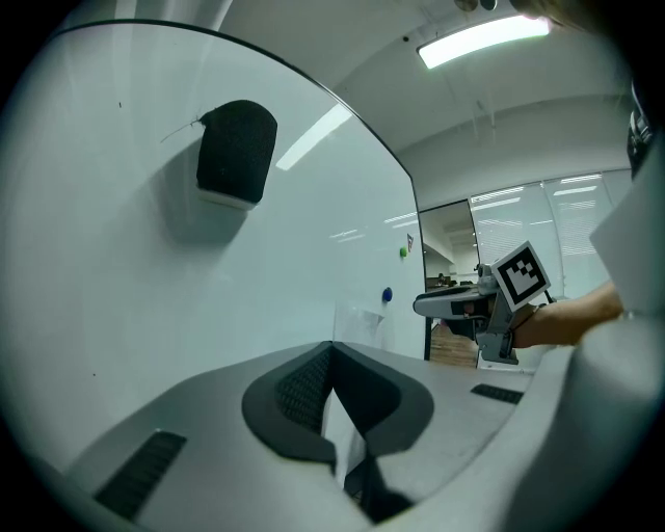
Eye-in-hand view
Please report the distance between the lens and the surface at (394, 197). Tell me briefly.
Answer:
40.3 cm or so.
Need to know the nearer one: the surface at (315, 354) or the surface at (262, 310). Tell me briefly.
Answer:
The surface at (315, 354), by the look of it.
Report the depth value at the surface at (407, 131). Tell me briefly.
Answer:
Looks like 196.9 cm.
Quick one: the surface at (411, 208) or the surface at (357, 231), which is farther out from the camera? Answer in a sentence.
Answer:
The surface at (411, 208) is more distant.
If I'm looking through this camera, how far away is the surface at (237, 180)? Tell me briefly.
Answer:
Estimated at 9.8 cm.
